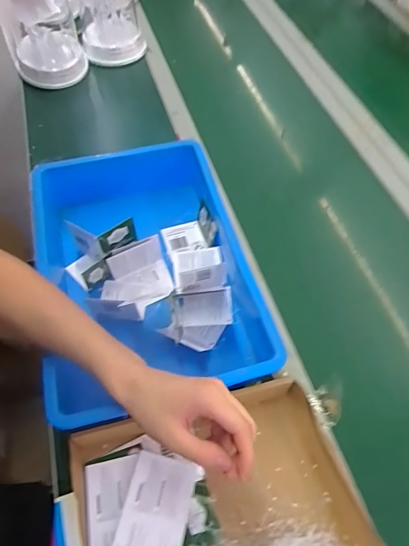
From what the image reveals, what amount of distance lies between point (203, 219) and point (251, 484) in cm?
38.5

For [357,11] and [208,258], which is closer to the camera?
[208,258]

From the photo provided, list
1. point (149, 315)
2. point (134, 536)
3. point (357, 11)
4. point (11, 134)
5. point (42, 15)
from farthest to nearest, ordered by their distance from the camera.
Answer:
point (357, 11) > point (11, 134) > point (42, 15) > point (149, 315) > point (134, 536)

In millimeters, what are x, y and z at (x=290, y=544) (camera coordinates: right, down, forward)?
(91, 286, 414)

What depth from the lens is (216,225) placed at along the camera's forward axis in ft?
1.982

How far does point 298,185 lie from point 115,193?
1477 mm

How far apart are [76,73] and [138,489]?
0.852 metres

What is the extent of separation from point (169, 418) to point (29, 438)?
1.145 metres

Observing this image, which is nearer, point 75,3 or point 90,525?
point 90,525

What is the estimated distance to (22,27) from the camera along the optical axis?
0.835 metres

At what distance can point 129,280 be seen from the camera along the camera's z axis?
2.012 feet

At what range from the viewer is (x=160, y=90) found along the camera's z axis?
102.0cm

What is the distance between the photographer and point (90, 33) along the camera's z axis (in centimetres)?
93.6

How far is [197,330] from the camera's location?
57.0 centimetres

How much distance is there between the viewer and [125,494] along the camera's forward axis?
0.440 meters

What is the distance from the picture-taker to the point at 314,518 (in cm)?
43.4

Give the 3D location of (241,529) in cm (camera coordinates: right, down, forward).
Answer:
(4.1, 28.1, 43.2)

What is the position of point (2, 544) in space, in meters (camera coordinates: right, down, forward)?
(-0.289, 0.387, 0.563)

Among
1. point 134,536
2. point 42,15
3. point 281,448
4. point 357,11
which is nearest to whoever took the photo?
point 134,536

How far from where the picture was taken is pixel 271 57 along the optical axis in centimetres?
168.8

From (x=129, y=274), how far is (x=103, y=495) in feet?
0.984

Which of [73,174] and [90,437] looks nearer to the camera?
[90,437]

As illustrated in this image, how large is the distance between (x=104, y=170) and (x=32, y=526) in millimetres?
554
